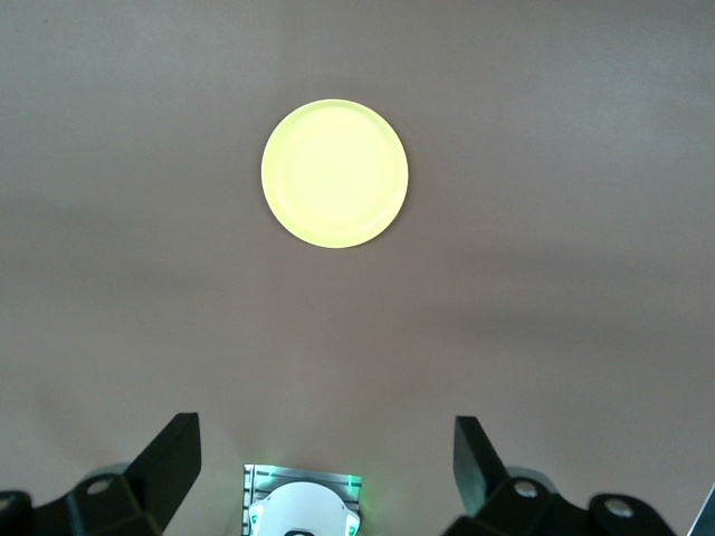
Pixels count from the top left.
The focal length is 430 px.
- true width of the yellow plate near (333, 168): 19 centimeters
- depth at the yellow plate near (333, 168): 56 centimeters
